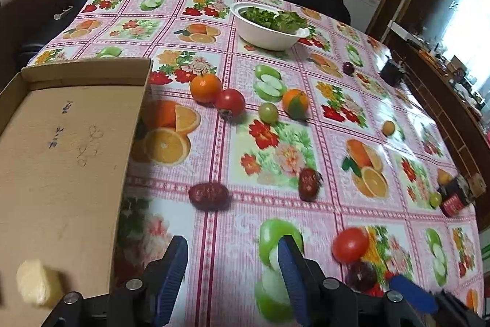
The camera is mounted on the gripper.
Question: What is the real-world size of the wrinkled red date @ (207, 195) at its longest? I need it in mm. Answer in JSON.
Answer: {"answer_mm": 32}

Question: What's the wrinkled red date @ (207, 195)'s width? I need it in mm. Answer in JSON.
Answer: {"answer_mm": 22}

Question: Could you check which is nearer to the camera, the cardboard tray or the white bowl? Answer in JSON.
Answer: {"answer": "cardboard tray"}

